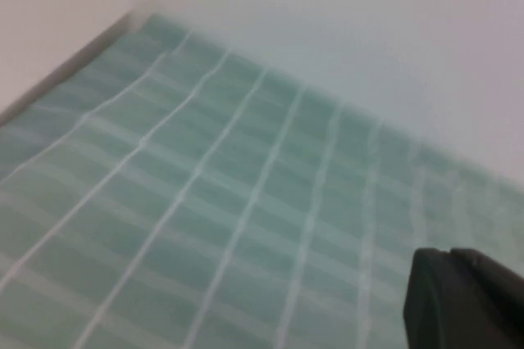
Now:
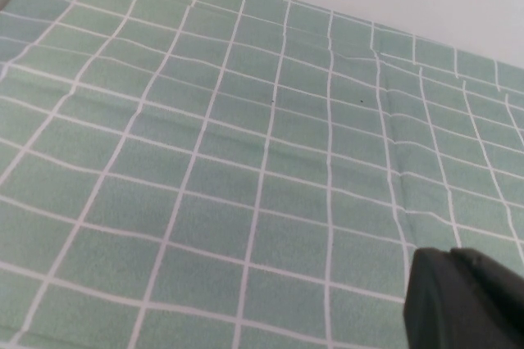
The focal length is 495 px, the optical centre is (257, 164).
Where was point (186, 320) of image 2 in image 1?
out of view
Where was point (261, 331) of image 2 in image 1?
out of view
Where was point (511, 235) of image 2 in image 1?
out of view
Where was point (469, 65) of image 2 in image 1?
out of view
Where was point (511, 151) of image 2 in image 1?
out of view
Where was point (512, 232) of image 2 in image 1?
out of view
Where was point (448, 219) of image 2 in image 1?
hidden
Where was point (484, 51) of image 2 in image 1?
out of view
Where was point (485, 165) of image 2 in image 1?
out of view
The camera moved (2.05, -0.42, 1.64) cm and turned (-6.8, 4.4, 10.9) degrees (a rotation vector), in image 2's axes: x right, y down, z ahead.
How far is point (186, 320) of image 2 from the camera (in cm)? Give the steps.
In image 1: out of view, so can't triangulate
Depth by eye ≈ 24.3 cm
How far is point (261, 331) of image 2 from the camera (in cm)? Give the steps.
In image 1: out of view, so can't triangulate
Depth by eye ≈ 24.8 cm
